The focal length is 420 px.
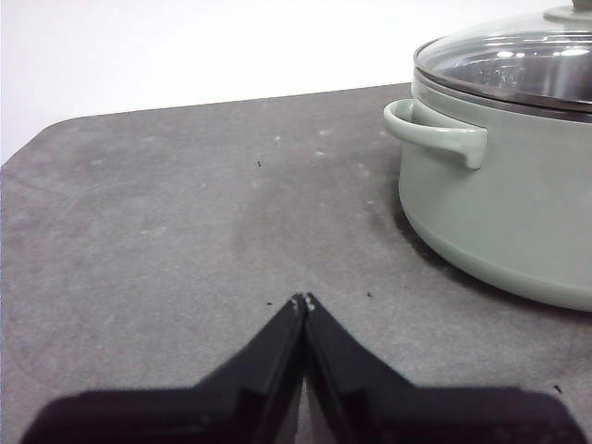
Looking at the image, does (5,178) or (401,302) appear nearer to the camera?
(401,302)

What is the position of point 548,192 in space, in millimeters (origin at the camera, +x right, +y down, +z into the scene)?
(131, -16, 225)

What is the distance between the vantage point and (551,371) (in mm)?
241

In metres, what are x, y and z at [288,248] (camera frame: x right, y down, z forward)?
(-0.013, 0.022, 0.359)

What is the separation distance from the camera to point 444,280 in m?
0.311

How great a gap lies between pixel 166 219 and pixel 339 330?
34.1 centimetres

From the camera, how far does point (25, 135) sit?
0.697m

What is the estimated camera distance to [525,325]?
27.1 centimetres

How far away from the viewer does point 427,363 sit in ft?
0.829

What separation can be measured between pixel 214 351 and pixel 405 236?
0.614ft

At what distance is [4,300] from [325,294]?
247mm

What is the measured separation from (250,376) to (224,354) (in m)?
0.197

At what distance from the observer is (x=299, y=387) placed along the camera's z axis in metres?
0.117

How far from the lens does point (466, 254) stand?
0.283 m

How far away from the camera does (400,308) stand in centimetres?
29.2

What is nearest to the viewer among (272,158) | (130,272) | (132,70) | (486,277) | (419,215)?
(486,277)

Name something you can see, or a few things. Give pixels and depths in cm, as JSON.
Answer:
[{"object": "steamer", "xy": [499, 203], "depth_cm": 24.7}]

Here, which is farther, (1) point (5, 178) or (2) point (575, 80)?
(1) point (5, 178)
